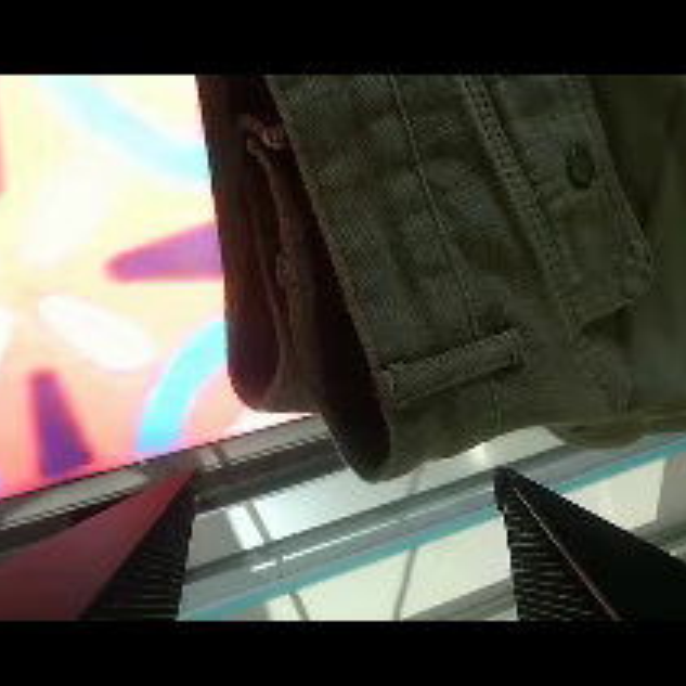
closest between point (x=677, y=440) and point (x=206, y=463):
Point (x=206, y=463)
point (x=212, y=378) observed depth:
0.344 m
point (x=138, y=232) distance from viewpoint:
0.319 m
